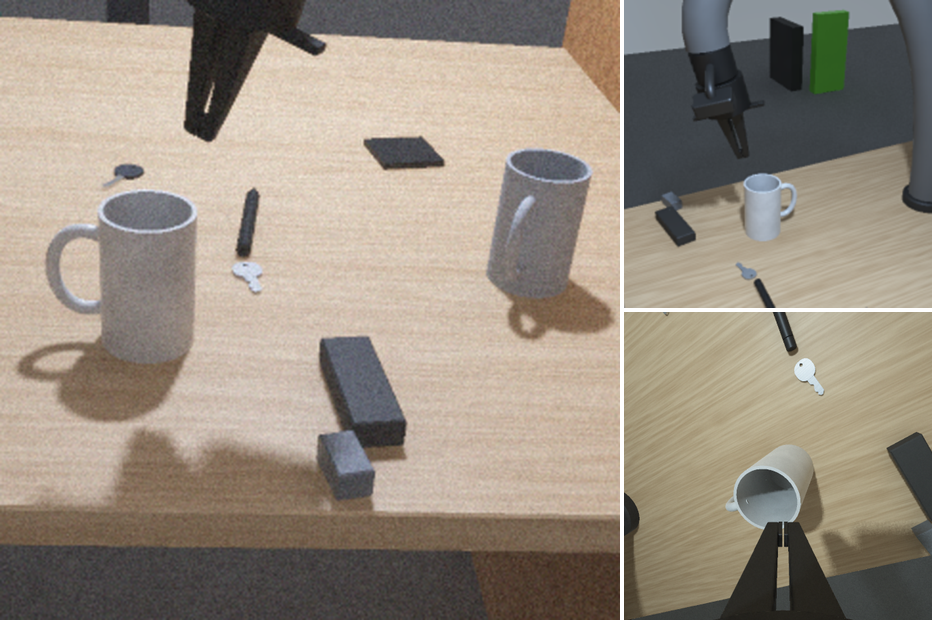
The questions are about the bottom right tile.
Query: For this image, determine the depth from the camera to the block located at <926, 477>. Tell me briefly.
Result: The block located at <926, 477> sits about 22.9 centimeters away.
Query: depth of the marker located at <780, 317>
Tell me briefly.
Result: That's 23.1 centimeters.
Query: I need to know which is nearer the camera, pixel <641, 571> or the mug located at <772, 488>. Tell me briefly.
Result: The mug located at <772, 488> is closer.
